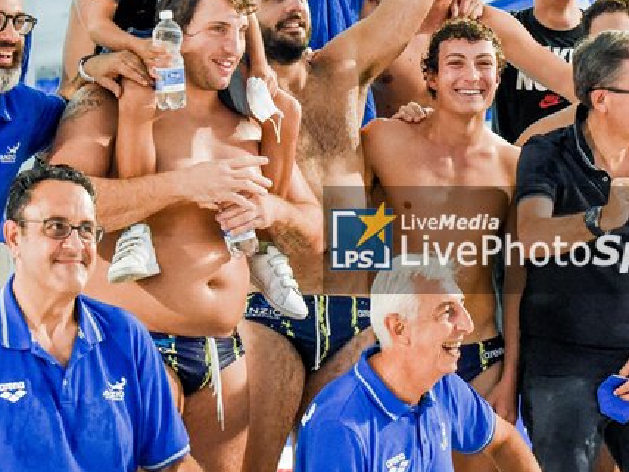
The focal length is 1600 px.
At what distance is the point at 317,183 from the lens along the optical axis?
4993 millimetres

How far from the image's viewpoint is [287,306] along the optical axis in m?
4.43

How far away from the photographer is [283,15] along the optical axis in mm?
4898

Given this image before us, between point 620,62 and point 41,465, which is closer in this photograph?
point 41,465

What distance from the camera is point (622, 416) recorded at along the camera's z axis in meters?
4.80

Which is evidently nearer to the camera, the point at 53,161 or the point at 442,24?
the point at 53,161

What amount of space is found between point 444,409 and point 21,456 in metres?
1.17

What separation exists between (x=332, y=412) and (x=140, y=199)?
2.48 feet

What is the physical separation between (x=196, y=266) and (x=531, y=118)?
1811mm

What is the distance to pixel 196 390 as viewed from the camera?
456 cm

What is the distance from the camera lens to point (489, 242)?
5033 millimetres

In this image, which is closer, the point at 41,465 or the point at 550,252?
the point at 41,465

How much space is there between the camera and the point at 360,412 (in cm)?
420

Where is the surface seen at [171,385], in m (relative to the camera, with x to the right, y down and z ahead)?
(-0.37, 0.39, 4.26)

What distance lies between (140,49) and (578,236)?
1.41 m

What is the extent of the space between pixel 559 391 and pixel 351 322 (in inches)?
26.5

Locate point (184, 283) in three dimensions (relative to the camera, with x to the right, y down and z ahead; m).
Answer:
(-0.36, 0.13, 4.50)

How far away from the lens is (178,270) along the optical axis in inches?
177

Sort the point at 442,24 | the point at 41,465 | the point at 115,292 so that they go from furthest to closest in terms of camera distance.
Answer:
1. the point at 442,24
2. the point at 115,292
3. the point at 41,465

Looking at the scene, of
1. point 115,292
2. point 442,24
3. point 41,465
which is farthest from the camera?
point 442,24

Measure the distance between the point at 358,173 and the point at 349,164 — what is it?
0.04 metres

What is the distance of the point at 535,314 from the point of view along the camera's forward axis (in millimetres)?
4951

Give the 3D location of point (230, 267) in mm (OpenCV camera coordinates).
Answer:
(-234, 89, 4555)
